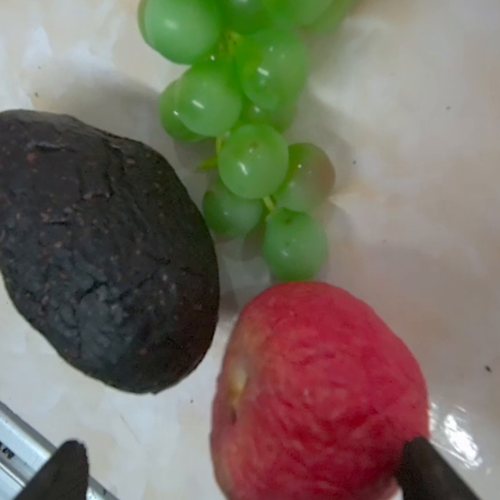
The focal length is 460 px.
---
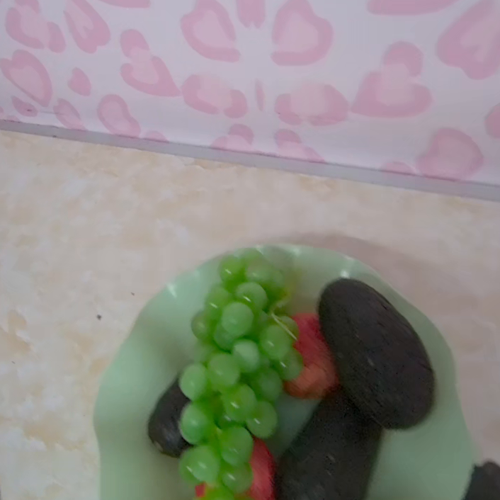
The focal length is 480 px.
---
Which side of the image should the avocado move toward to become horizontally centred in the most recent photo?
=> left
